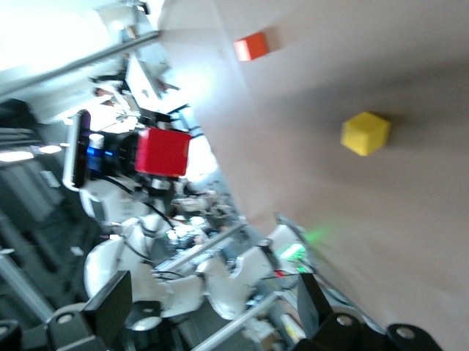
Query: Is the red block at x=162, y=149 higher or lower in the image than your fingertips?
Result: Higher.
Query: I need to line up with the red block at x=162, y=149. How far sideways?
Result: Left: 6.1 centimeters.
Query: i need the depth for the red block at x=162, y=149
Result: 27.9 centimeters.
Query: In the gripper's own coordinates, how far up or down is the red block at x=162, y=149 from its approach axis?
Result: Up: 7.3 centimeters.
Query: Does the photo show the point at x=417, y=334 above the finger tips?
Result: No.
